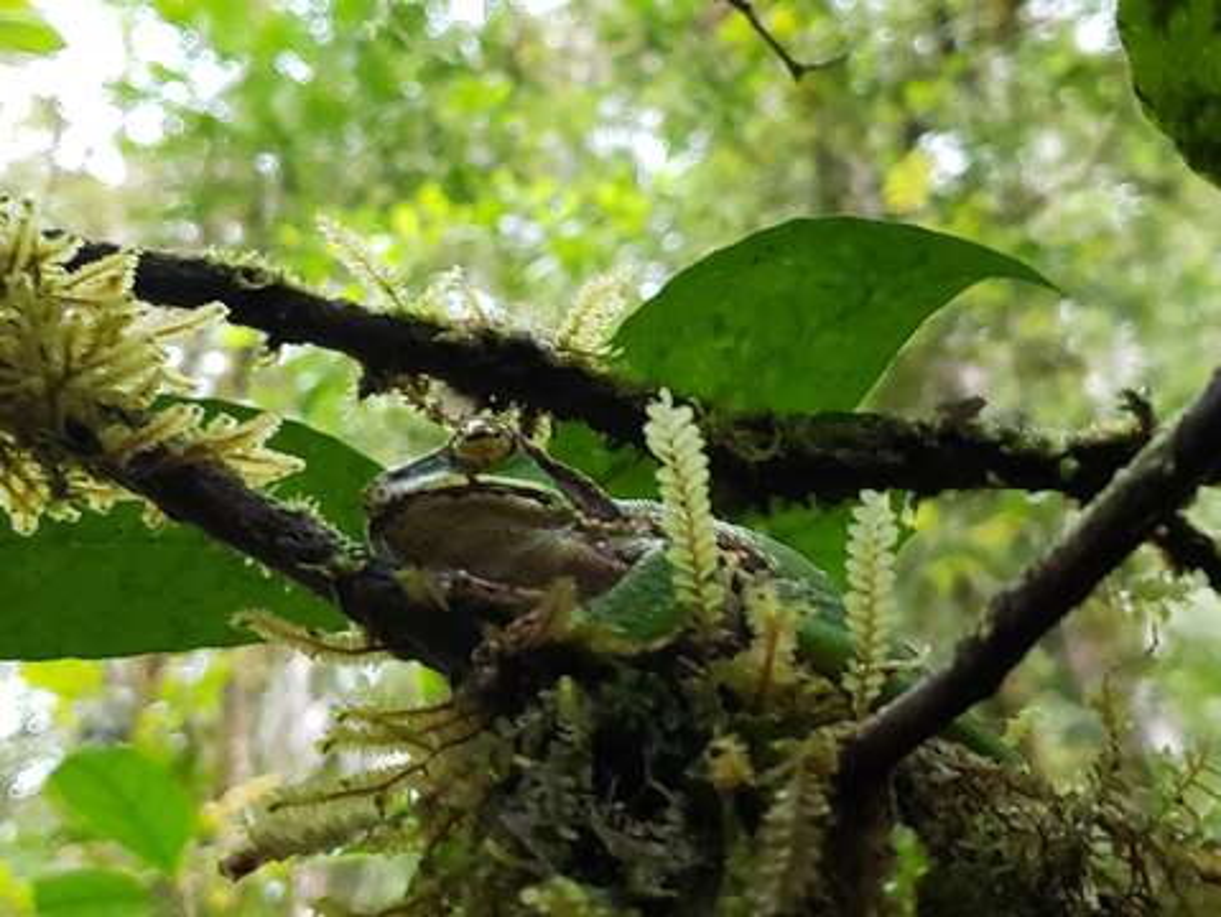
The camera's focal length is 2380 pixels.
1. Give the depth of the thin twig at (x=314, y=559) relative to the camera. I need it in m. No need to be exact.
Estimated at 0.19 m.
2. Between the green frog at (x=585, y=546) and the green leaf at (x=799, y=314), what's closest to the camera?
The green frog is nearer the lens.
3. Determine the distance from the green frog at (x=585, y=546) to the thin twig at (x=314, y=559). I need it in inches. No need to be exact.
Just about 1 in.
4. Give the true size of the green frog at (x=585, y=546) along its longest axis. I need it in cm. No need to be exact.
Probably 6 cm.
